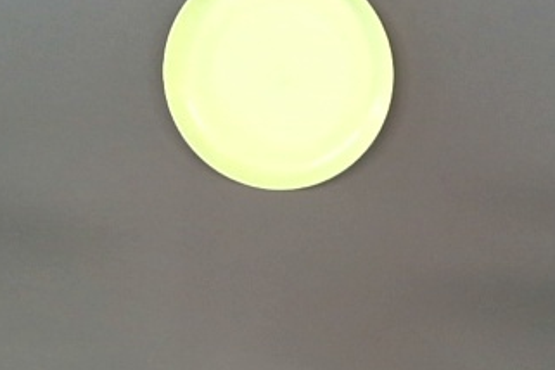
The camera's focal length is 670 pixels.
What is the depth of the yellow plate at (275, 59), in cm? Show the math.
True size: about 18.4 cm
Edges: (163, 73), (391, 73)
Apparent size = 391 - 163 = 228 px
Distance = focal length * true size / apparent size = 670 * 18.4 / 228 = 54.1 cm
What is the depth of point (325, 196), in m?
0.582
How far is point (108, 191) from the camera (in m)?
0.587
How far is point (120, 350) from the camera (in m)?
0.635
